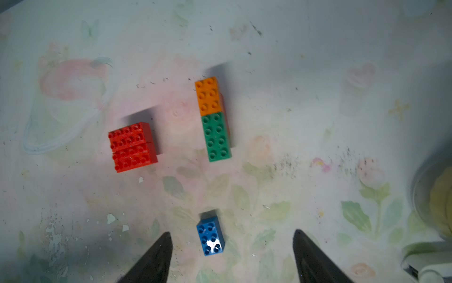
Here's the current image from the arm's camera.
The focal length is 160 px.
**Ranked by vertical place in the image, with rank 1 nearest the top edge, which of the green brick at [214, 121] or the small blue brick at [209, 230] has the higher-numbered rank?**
The small blue brick

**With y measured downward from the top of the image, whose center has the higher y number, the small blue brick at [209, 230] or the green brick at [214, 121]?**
The small blue brick

